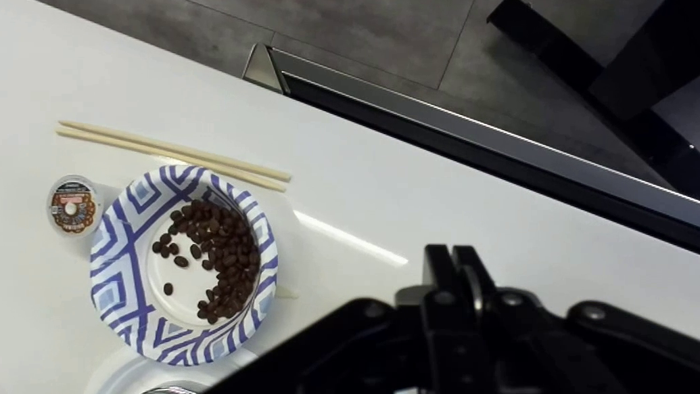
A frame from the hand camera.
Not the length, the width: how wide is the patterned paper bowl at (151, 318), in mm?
Close to 148 mm.
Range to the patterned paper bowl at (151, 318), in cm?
Around 39.4 cm.
